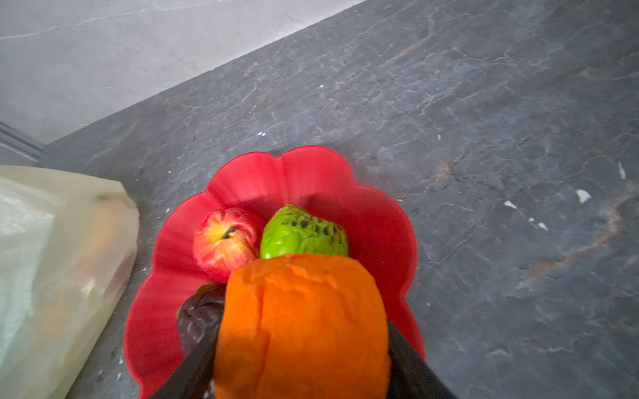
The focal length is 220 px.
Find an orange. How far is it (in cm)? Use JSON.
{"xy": [304, 324], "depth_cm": 6.7}
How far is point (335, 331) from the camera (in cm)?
6.7
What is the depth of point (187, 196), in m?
0.33
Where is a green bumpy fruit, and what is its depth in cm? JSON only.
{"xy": [304, 231], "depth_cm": 16.4}
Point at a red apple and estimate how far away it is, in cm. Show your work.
Position in the image: (225, 242)
Endpoints: (197, 262), (250, 223)
Apparent span = sqrt((250 - 197)**2 + (262 - 223)**2) = 66 px
Physical span ~ 5.2 cm
Depth = focal length * physical span / apparent span = 220 * 5.2 / 66 = 17.3 cm
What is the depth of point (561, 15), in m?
0.25
